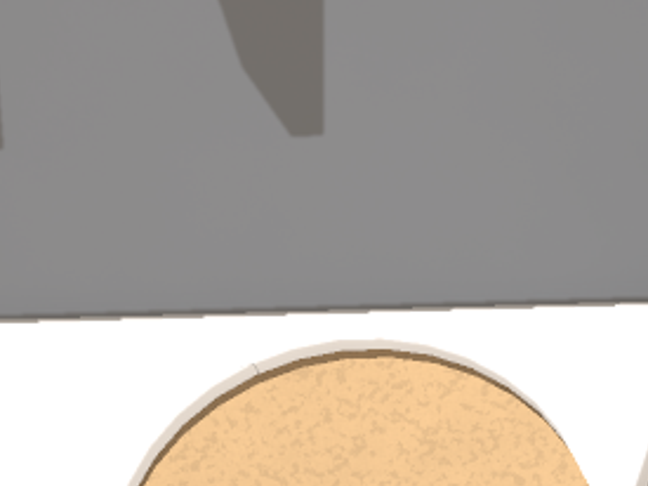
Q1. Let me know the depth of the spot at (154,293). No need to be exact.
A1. around 23 cm

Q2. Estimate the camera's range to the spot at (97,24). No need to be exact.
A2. around 22 cm

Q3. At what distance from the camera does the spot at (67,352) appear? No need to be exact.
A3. around 23 cm

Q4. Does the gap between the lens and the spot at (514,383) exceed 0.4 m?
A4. no

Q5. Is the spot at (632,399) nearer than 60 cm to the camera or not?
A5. yes

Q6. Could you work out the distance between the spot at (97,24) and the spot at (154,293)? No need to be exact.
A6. around 5 cm

